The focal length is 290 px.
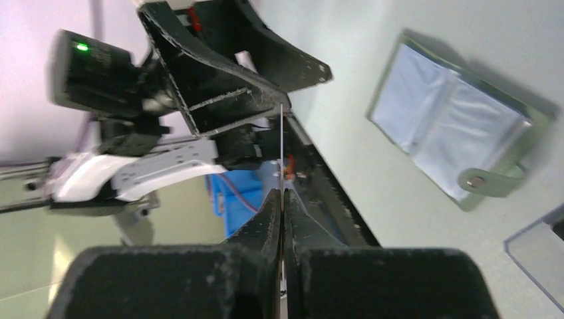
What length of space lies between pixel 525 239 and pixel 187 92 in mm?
285

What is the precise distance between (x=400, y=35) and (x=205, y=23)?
0.196 metres

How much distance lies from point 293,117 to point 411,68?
0.956 ft

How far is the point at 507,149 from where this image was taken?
0.726 ft

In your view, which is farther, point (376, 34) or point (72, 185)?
point (72, 185)

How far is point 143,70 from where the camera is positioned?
270mm

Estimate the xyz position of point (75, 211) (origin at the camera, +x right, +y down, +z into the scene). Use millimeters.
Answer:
(-342, 82, 464)

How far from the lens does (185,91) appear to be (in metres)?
0.216

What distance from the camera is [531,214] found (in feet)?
0.702

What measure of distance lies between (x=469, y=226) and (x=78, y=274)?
30.4 cm

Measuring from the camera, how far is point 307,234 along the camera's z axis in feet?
0.281

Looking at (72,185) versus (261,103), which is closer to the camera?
(261,103)

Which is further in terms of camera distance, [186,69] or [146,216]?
[146,216]

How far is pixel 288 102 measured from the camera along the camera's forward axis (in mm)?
198

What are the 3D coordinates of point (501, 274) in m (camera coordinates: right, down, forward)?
(0.187, 0.098, 0.243)

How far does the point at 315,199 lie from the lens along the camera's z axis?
1.725 feet

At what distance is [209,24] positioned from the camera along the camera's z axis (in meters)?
0.248

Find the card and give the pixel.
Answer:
(282, 133)
